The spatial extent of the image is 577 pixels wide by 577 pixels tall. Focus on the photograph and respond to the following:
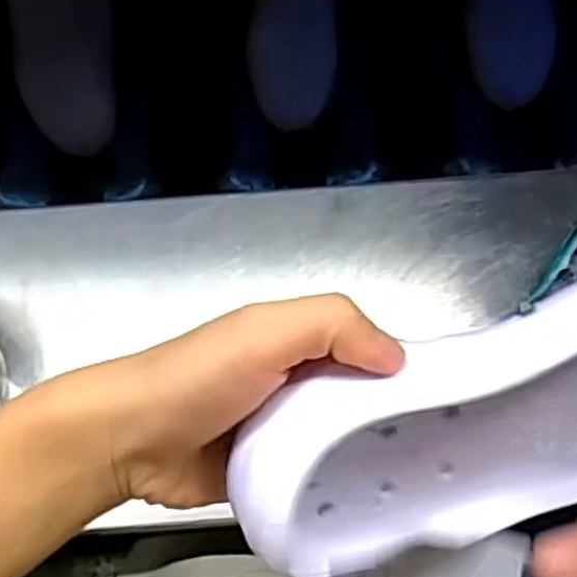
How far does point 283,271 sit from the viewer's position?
55.9 centimetres

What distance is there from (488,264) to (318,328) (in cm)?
36.8

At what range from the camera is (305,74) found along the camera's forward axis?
66.5 centimetres

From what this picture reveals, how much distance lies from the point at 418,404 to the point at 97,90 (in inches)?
19.62

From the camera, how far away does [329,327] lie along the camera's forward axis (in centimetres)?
22.9

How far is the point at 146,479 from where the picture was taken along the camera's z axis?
0.25 m

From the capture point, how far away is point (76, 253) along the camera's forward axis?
0.57 meters

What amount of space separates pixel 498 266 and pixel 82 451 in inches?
15.70

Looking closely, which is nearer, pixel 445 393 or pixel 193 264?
pixel 445 393

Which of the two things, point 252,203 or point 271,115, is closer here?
point 252,203

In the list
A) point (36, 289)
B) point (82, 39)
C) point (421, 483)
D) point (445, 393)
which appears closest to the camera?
point (445, 393)

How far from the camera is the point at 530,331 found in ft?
0.85

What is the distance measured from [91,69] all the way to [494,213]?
0.35 metres

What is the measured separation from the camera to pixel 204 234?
568 millimetres

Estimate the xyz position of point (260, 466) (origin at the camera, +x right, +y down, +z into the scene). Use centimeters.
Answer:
(-0.9, 5.4, 23.2)

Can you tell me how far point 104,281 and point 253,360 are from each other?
352 millimetres

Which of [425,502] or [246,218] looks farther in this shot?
[246,218]

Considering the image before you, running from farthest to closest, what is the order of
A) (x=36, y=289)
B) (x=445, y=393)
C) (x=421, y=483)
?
(x=36, y=289) > (x=421, y=483) > (x=445, y=393)

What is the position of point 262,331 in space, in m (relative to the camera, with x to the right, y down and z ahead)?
(-0.008, 0.013, 0.227)

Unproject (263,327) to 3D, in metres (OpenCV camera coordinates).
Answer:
(-0.007, 0.012, 0.228)

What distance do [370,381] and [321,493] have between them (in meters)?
0.04

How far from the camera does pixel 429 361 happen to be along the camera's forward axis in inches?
9.83

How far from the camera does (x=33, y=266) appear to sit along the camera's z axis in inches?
22.03
